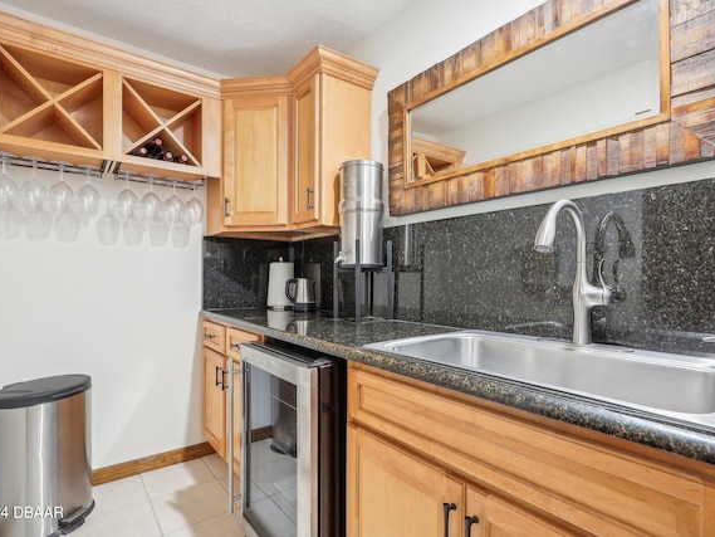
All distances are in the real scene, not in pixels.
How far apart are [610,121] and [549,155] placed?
0.63ft

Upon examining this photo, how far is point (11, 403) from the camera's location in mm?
1699

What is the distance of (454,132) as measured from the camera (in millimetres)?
1679

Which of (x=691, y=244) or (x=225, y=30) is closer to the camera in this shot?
(x=691, y=244)

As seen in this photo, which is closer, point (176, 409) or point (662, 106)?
point (662, 106)

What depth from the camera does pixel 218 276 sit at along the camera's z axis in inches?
102

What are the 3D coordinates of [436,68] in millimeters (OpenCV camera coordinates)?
(351, -882, 1730)

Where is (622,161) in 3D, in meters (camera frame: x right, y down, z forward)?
(0.78, -0.31, 1.14)

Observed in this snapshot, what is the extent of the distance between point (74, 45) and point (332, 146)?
1290 millimetres

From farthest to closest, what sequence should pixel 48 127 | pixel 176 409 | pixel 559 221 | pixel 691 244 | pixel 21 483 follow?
pixel 176 409
pixel 48 127
pixel 21 483
pixel 559 221
pixel 691 244

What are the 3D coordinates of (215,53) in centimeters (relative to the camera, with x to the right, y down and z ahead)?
(-85, -129, 237)

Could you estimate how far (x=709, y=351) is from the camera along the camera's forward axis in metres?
0.97

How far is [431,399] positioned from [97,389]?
211 centimetres

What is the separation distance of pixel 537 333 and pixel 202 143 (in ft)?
6.58

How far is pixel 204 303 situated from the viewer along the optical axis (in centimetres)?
254

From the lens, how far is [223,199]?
2.32 metres

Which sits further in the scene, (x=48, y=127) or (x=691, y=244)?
(x=48, y=127)

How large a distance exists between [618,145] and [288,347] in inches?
51.8

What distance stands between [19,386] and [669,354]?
2547 millimetres

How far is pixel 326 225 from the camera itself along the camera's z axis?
2.07 m

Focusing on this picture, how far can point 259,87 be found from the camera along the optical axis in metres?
2.26

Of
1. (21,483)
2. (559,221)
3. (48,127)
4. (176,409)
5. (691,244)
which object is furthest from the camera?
(176,409)

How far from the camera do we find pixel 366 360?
3.61 feet
